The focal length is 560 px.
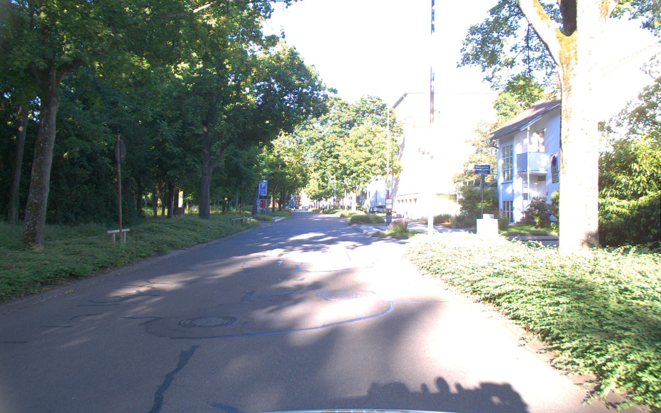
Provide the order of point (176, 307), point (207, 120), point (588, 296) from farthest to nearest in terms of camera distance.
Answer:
point (207, 120)
point (176, 307)
point (588, 296)

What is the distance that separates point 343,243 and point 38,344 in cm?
1637

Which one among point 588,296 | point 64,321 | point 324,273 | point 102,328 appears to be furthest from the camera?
point 324,273

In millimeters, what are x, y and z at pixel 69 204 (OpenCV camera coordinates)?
(-12234, 73, 25504)

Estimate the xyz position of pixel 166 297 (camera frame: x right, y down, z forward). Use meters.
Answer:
(-2.86, 1.51, 9.37)

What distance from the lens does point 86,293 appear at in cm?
1011

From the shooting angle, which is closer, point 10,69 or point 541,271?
point 541,271

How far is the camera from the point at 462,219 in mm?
35523

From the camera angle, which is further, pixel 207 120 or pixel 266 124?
pixel 266 124

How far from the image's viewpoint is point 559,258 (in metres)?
7.58

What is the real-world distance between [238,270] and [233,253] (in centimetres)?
504

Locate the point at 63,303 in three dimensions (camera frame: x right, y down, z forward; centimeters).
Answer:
(-441, 154, 898)

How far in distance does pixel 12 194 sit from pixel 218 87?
943cm

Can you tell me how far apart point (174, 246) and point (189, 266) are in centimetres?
503

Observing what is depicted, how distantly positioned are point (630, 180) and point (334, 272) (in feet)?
25.4

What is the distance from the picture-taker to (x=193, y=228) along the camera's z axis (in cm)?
2330

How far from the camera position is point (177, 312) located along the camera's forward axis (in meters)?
8.03

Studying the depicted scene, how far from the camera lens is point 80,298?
946 centimetres

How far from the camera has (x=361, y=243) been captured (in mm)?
22222

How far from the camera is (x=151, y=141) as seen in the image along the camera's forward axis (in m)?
31.5

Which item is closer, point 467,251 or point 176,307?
point 176,307

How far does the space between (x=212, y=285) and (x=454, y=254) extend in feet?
16.0

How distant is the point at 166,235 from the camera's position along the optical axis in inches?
805
